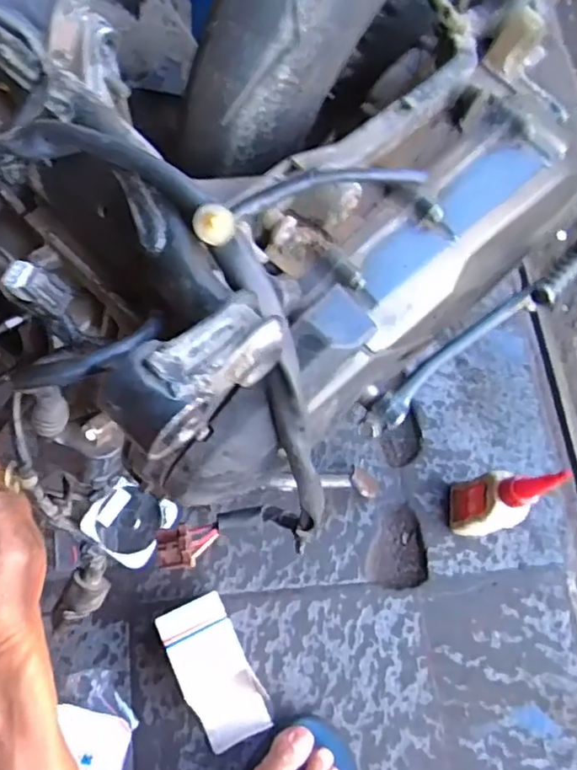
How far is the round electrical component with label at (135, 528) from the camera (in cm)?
64.3
